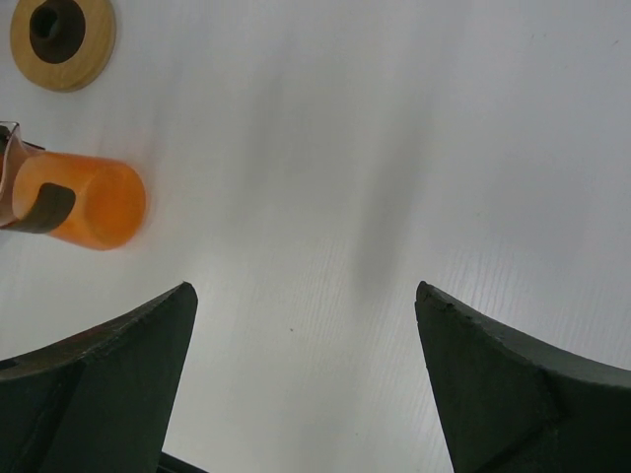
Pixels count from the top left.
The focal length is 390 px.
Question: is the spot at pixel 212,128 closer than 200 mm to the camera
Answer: no

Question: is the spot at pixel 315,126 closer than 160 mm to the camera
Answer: no

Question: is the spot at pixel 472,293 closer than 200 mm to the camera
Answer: no

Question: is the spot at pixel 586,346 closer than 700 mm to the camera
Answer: yes

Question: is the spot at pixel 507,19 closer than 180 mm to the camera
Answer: no

